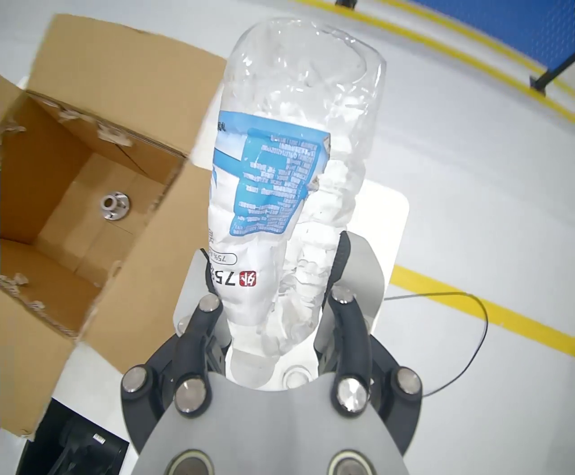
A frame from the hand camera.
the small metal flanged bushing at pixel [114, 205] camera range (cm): 39.4
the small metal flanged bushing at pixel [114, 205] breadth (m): 0.055
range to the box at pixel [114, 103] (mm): 259
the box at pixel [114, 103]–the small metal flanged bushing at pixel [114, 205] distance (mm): 202
